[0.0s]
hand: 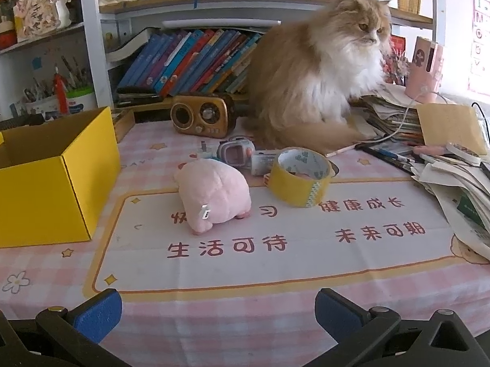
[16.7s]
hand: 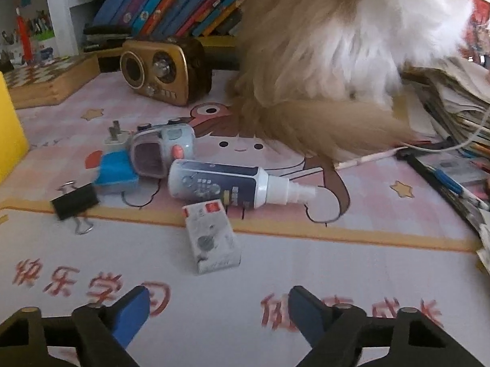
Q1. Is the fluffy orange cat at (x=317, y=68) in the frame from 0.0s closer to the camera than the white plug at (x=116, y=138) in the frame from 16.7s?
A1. No

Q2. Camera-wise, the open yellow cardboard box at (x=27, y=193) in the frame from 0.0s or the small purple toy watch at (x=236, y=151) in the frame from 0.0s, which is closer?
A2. open yellow cardboard box

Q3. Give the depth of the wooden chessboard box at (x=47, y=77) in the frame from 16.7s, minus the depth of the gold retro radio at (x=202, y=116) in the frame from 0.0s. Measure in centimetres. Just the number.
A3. -18

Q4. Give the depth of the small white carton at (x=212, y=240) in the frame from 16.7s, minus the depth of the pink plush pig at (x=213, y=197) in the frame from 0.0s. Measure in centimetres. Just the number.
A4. -11

